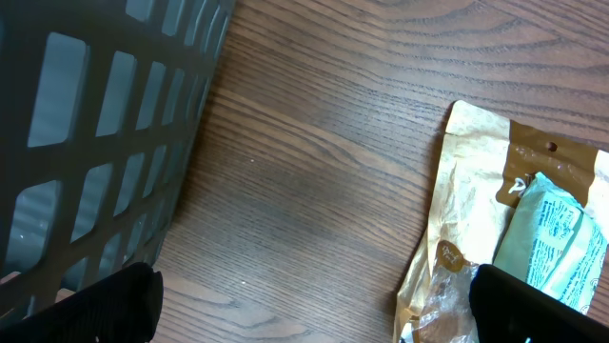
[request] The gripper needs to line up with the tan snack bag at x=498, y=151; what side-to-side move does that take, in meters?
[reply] Right by 0.135 meters.
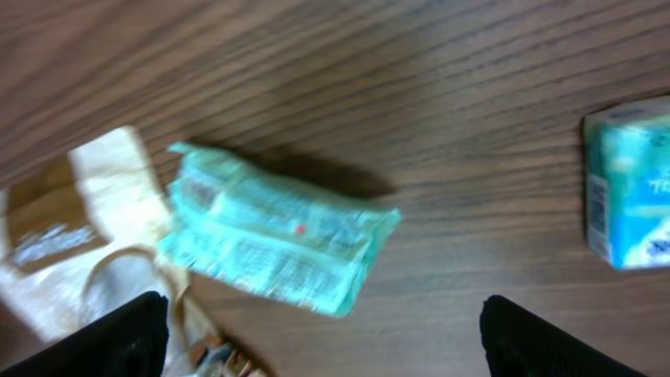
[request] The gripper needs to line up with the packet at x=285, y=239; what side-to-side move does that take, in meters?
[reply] Left by 0.026 meters.
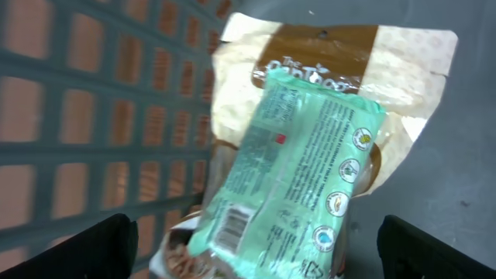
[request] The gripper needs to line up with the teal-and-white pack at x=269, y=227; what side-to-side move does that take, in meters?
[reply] Right by 0.012 meters.
